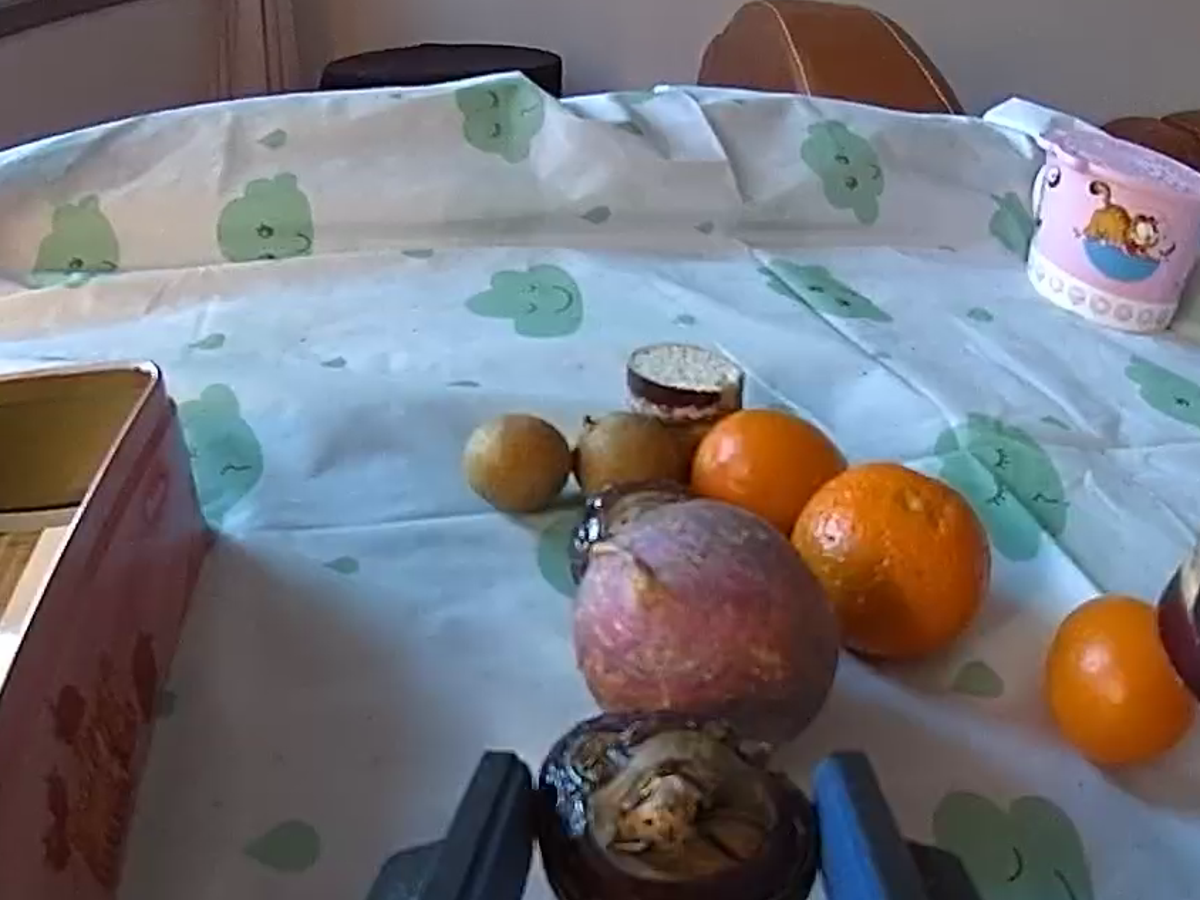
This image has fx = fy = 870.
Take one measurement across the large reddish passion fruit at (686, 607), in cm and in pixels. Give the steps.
Real span ≈ 4.8 cm
Edge pixels: (575, 585), (840, 639)
Span in pixels = √((840 − 575)² + (639 − 585)²) = 270 px
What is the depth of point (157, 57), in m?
1.50
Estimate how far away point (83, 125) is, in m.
1.31
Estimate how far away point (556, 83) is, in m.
1.88
